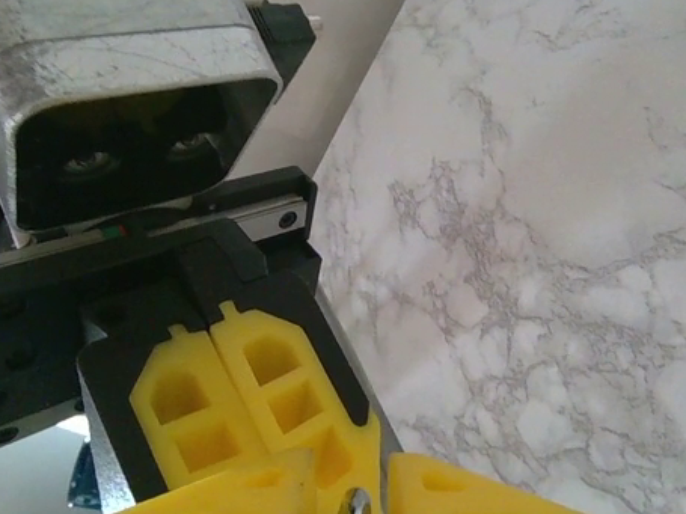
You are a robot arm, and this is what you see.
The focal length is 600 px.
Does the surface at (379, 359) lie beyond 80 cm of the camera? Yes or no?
no
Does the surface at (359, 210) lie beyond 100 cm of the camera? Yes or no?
no
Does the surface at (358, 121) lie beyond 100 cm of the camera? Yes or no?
no
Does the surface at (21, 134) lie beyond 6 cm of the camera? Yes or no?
yes
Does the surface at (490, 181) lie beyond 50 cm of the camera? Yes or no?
no
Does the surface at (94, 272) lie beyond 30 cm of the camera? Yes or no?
no
